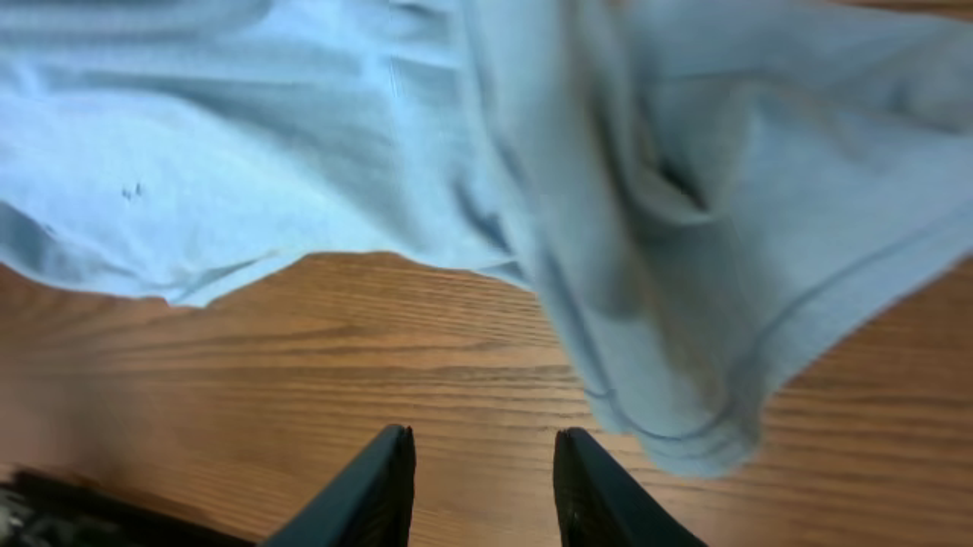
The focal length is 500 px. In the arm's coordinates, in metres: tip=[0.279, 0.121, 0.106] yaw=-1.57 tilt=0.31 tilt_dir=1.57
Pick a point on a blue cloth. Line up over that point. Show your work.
Blue cloth: pixel (684, 160)
Where the gripper would land: (563, 266)
Offset right in the image ≈ 0.036 m
Offset up in the image ≈ 0.037 m
Image right, in the arm's axes = (cos(yaw), sin(yaw)) = (cos(-1.57), sin(-1.57)) = (0.001, -1.000)
Image up, in the arm's axes = (-sin(yaw), cos(yaw)) = (1.000, 0.001)
Move = offset right × image right + offset up × image up = 0.036 × (0.001, -1.000) + 0.037 × (1.000, 0.001) = (0.037, -0.036) m
Goal = tip + move = (0.279, 0.121) + (0.037, -0.036) = (0.316, 0.085) m
Length of the move = √(0.037² + (-0.036)²) = 0.052 m
Lined up before moving (within 0.02 m)? 0.052 ≥ 0.02, so no
